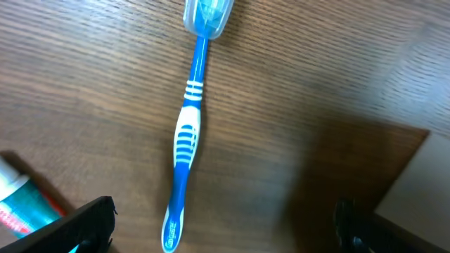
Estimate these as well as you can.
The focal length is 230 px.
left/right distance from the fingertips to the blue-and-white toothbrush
0.6cm left
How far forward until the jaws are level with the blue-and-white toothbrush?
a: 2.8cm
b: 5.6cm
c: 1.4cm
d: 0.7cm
a
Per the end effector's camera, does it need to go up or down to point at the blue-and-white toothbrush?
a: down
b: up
b
